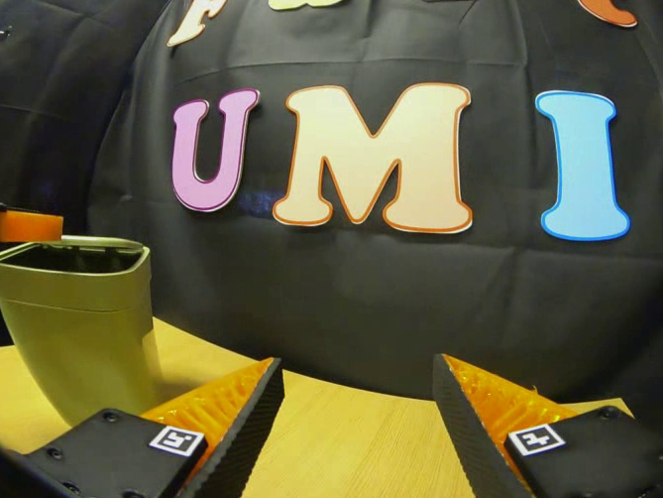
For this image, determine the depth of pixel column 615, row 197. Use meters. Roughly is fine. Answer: 0.38 m
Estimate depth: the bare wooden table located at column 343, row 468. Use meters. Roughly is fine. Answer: 0.31 m
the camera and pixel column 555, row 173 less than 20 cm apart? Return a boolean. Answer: false
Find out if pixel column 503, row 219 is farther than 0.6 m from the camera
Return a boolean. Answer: false
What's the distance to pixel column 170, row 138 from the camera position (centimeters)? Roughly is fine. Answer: 72 cm
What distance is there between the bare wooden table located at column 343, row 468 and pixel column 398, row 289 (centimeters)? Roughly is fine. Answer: 33 cm
